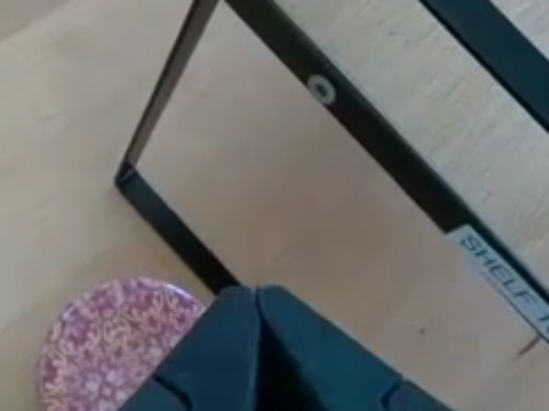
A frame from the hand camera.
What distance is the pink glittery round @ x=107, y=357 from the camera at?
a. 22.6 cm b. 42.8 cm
a
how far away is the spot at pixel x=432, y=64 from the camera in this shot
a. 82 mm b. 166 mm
b
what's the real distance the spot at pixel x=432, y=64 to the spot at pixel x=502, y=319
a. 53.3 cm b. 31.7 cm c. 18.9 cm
c
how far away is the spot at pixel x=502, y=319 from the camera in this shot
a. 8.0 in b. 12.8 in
b
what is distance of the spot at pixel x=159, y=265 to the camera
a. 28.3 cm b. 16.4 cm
a
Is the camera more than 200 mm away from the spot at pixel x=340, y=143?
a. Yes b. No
a
